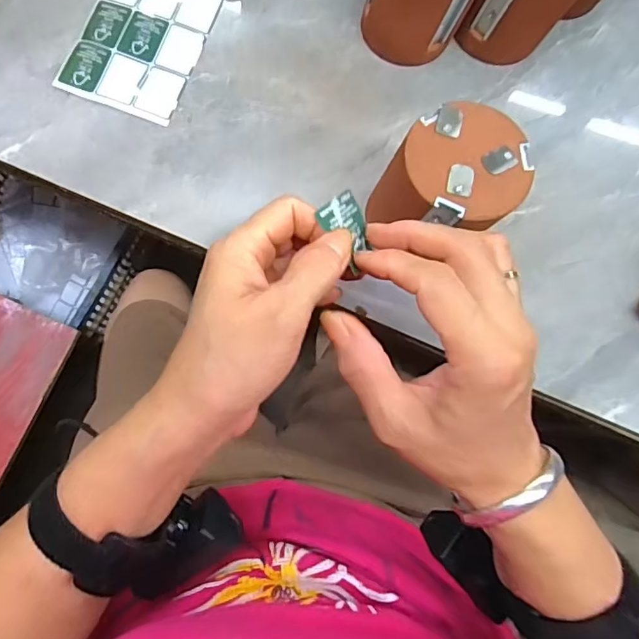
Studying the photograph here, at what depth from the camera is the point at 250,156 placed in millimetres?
398

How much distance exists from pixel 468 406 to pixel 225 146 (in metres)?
0.282

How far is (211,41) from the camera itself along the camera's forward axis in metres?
0.409

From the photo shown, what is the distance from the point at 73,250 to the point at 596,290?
820 millimetres

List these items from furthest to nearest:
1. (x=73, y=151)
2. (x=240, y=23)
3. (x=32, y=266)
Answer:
(x=32, y=266), (x=240, y=23), (x=73, y=151)

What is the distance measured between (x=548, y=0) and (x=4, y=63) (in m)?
0.438

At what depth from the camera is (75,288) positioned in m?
0.912

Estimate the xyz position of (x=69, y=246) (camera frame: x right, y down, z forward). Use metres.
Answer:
(-0.472, -0.137, 0.867)

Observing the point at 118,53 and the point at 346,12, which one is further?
the point at 346,12

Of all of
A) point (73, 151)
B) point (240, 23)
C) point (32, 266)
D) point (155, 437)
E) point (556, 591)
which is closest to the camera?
point (155, 437)

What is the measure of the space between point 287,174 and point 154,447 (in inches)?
9.97

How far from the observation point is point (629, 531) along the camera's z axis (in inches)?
45.41

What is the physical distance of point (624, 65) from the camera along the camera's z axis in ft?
1.523

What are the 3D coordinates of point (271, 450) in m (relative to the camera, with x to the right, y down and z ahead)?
(-0.050, 0.120, 0.468)

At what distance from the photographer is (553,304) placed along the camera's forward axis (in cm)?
42.0

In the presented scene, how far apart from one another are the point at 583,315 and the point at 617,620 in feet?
0.724

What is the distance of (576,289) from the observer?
1.388 ft

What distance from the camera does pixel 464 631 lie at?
13.35 inches

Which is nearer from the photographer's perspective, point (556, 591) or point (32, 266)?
point (556, 591)

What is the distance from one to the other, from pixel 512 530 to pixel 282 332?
15.2 centimetres

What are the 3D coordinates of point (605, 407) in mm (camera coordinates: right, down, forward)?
(204, 62, 406)

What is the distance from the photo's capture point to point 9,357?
57.3 centimetres
